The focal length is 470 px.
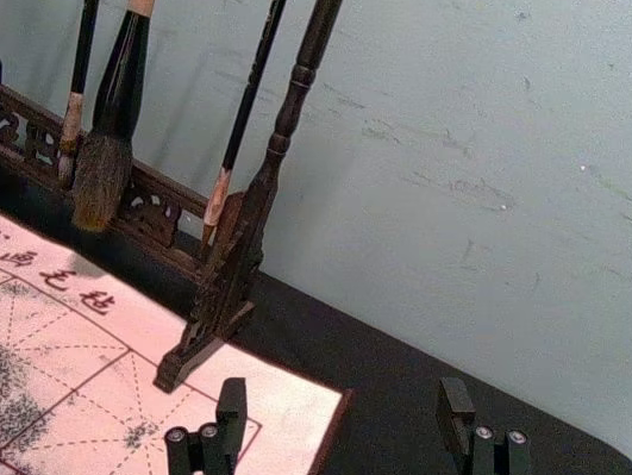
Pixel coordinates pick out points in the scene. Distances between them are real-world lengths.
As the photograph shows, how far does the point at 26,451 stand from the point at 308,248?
0.261m

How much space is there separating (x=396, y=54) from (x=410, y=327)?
23.2cm

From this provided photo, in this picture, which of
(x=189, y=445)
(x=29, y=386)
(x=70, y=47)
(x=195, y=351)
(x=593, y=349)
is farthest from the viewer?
(x=70, y=47)

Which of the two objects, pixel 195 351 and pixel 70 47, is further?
pixel 70 47

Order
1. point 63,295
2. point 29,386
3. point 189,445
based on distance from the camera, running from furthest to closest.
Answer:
1. point 63,295
2. point 29,386
3. point 189,445

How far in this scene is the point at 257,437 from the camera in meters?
0.283

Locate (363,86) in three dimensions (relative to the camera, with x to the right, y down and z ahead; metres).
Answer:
(0.038, -0.121, 0.375)

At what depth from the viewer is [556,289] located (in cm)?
37.6

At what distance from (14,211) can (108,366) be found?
0.635 feet

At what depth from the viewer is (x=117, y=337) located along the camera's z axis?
1.028 feet

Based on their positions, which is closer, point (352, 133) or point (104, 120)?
point (104, 120)

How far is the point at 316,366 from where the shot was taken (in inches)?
14.07

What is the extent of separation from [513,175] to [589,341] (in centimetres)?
15.3

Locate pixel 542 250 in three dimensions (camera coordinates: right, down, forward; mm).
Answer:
(181, 10, 370)

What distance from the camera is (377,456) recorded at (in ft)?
0.988

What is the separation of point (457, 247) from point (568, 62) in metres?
0.157

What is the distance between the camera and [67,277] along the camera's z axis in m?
0.345

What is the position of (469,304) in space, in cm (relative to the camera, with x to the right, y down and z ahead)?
(13.2, 5.7, 40.0)

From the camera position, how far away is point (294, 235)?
43.1cm

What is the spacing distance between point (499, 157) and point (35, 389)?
0.347 m

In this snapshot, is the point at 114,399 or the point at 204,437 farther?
the point at 114,399

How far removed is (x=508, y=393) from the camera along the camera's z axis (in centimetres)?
41.3

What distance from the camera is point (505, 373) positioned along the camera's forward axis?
40.9 centimetres
